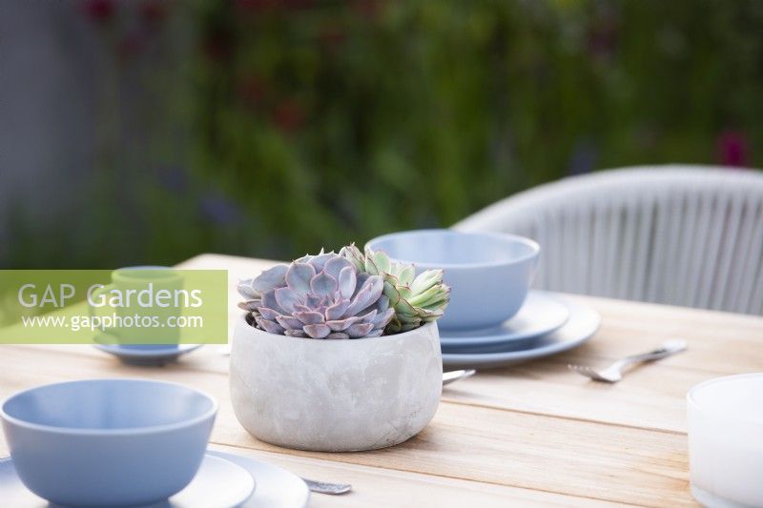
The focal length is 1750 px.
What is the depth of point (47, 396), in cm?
125.4
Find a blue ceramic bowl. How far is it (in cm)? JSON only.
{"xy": [469, 270], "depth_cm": 160.4}
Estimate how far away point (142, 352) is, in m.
1.589
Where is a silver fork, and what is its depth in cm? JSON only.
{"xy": [628, 361], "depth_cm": 162.0}
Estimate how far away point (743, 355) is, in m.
1.684
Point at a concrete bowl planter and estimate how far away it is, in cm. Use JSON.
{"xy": [335, 387], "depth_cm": 136.6}
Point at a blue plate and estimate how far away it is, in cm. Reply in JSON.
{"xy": [534, 348], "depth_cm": 163.0}
